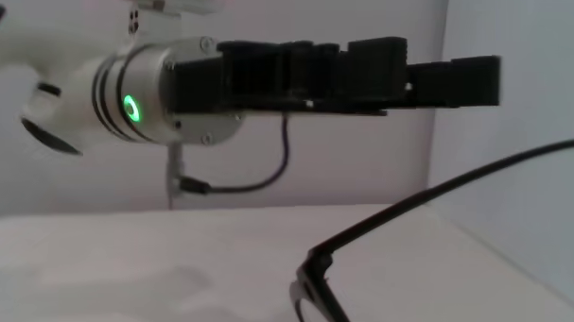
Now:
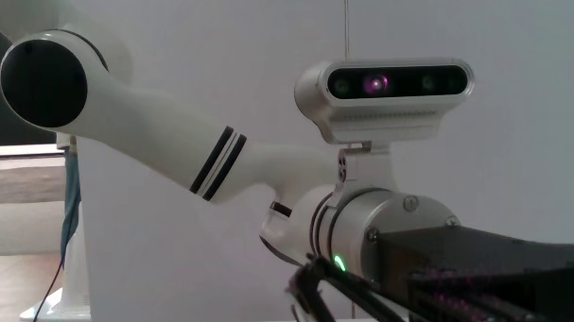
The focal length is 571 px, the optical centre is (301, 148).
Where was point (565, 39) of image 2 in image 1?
out of view
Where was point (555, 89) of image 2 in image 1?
out of view
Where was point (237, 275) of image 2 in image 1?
[38, 166]
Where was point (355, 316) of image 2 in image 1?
[168, 208]
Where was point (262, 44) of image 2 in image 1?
out of view
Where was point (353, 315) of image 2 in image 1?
[166, 207]
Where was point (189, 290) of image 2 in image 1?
out of view
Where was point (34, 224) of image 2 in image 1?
out of view
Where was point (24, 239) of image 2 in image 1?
out of view
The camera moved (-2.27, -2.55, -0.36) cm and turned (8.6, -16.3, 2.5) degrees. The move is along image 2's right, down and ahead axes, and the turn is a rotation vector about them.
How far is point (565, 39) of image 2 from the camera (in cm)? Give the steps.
Same point in image 1: out of view, so can't triangulate
Estimated depth: about 67.8 cm
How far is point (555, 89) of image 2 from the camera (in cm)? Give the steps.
Same point in image 1: out of view, so can't triangulate
Estimated depth: about 68.7 cm
